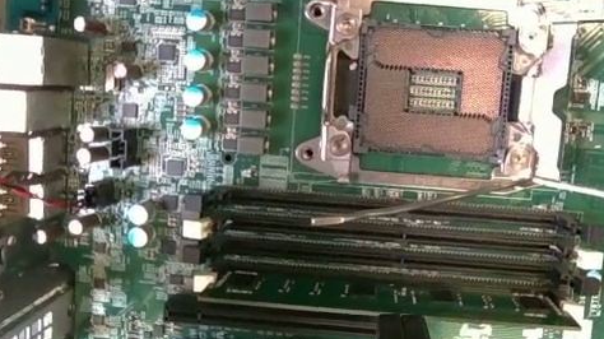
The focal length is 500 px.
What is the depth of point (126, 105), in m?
0.203
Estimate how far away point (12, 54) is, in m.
0.172
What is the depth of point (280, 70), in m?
0.200
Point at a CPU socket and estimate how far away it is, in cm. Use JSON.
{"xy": [463, 93], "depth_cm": 19.7}
